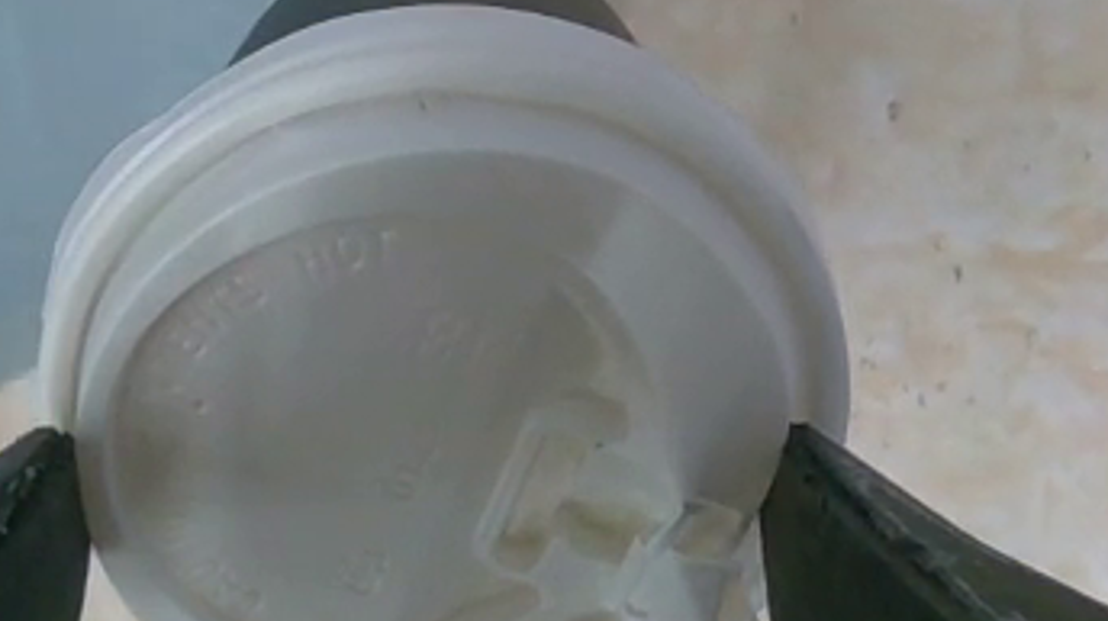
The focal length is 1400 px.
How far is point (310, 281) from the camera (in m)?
0.132
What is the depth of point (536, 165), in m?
0.127
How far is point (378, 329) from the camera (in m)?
0.134
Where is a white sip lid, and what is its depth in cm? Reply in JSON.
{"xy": [442, 349], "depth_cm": 13.5}
